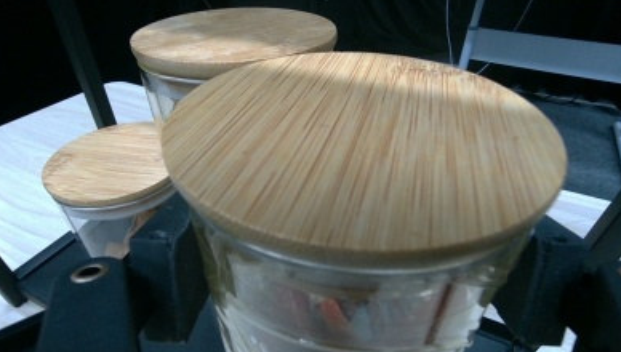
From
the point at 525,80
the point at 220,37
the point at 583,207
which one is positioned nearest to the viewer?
the point at 220,37

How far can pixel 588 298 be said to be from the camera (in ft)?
0.208

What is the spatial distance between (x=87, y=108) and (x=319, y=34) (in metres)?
0.450

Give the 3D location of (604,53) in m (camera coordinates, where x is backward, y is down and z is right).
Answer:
(-1.455, -0.514, 1.232)

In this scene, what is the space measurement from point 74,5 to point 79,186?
120 mm

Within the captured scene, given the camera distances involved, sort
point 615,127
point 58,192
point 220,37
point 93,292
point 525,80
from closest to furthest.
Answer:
1. point 93,292
2. point 220,37
3. point 58,192
4. point 615,127
5. point 525,80

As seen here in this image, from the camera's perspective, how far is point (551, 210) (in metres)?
0.290

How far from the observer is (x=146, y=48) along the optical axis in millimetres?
100

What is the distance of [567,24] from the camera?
155.3 cm

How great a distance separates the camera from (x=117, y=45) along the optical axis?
1.389 metres

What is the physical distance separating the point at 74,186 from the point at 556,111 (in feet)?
7.046

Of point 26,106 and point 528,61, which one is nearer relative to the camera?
point 26,106

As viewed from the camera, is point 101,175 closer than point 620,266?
No

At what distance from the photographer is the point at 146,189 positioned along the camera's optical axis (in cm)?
15.0

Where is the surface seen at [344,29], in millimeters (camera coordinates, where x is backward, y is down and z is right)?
(-1971, -833, 196)

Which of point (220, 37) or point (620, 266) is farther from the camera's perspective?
point (220, 37)

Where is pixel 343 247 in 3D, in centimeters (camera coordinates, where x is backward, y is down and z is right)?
(-4.2, 0.9, 0.4)

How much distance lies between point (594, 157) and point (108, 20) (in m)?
2.040

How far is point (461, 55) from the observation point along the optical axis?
1.668m

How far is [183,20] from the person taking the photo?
0.122m

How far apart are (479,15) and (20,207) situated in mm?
1781

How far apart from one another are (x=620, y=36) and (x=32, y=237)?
211.0 centimetres

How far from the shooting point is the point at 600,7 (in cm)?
148.5
